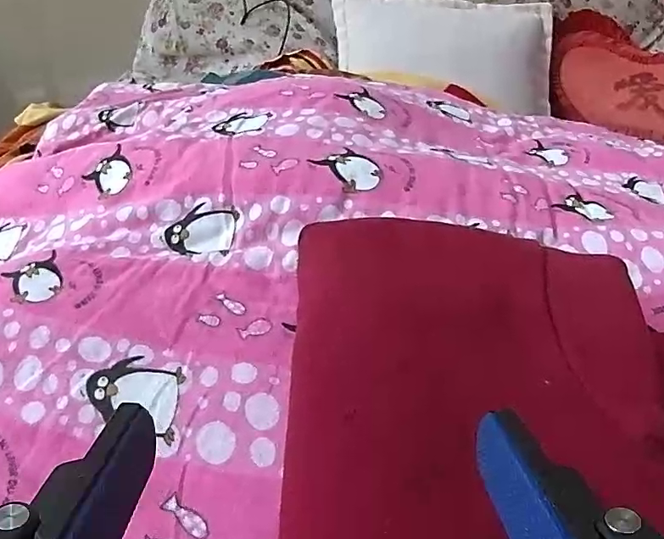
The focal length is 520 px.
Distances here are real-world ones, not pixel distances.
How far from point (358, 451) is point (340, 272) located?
97 millimetres

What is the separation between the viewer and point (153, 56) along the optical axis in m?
0.973

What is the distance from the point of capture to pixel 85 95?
52.41 inches

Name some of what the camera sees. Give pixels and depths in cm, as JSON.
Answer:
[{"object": "pink penguin quilt", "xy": [119, 291], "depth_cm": 30.1}, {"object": "dark red garment", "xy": [457, 401], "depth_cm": 19.0}, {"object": "white pillow", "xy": [441, 45], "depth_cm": 82.2}, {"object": "red heart cushion", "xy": [645, 93], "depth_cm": 80.4}]

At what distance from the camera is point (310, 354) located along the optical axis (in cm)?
21.5

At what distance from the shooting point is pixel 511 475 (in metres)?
0.095

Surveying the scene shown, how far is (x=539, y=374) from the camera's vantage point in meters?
0.202

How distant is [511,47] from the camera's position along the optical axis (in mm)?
826

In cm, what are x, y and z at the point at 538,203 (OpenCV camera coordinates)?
(15.6, -5.0, 37.3)

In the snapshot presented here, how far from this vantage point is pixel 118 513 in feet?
0.282

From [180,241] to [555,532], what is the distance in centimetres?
31.7

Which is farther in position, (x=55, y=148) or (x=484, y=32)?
(x=484, y=32)

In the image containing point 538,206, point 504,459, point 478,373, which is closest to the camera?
point 504,459

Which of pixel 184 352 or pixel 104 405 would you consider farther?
pixel 184 352

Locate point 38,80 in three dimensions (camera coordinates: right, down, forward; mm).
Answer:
(-867, -571, 1307)

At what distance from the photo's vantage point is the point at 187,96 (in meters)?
0.558

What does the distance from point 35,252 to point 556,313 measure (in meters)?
0.337

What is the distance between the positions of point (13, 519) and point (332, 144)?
0.368 m
